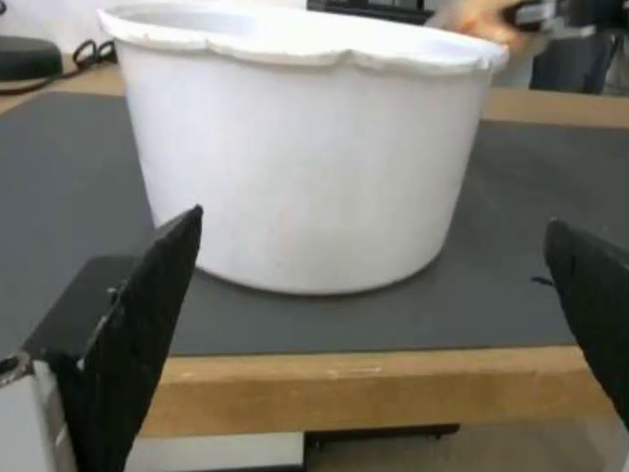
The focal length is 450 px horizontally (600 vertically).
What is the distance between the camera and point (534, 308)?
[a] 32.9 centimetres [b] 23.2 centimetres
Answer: [b]
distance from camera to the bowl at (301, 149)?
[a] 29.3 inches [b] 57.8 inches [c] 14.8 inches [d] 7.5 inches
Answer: [d]
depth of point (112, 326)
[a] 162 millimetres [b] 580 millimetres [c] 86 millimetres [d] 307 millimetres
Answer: [c]
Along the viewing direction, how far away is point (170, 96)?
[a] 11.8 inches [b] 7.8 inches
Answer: [b]
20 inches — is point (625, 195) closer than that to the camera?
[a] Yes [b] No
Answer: [a]
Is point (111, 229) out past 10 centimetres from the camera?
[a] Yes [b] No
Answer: [a]
